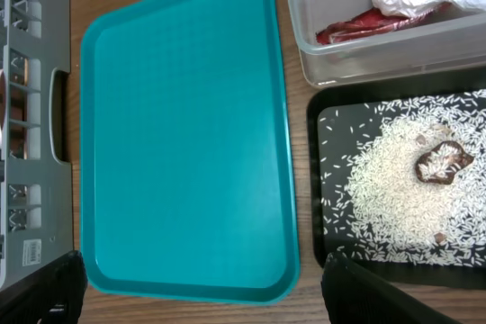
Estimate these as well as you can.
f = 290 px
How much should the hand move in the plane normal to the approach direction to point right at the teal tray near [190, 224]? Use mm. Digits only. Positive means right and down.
[-17, +160]
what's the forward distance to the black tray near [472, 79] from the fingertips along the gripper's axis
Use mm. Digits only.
213
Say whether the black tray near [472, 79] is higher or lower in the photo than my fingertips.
higher
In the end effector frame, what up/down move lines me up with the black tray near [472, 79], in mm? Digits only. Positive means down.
-27
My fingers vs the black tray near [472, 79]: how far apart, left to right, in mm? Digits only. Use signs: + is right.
+255
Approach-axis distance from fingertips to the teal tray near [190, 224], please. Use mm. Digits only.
237
